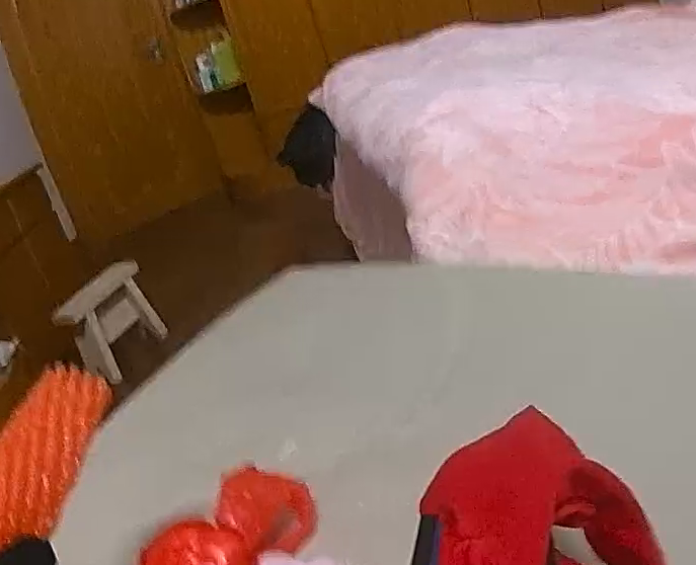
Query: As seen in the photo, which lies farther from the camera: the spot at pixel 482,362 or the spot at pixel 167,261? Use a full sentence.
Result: Between the spot at pixel 482,362 and the spot at pixel 167,261, the object deeper in the scene is the spot at pixel 167,261.
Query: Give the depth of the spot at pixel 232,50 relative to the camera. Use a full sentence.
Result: The image puts the spot at pixel 232,50 at a depth of 2.90 m.
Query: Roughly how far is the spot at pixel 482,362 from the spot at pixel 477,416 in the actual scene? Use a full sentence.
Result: The 3D distance between the spot at pixel 482,362 and the spot at pixel 477,416 comes to 0.05 m.
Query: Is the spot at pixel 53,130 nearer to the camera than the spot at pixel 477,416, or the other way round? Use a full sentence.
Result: When the spot at pixel 477,416 and the spot at pixel 53,130 are compared by distance to the camera, the closer is the spot at pixel 477,416.
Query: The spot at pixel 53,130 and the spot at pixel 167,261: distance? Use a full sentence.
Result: The straight-line distance between the spot at pixel 53,130 and the spot at pixel 167,261 is 1.40 m.
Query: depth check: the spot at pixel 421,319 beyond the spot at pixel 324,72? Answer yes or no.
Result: no
